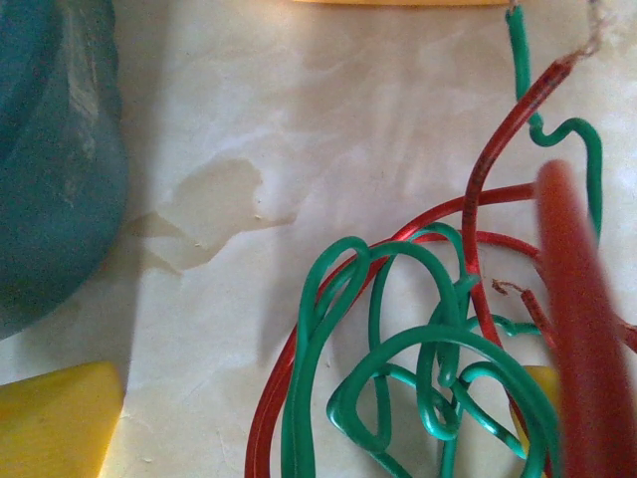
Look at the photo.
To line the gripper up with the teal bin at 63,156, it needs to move 4.2 cm left.
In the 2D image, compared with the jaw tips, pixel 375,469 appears lower.
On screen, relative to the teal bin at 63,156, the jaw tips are lower.
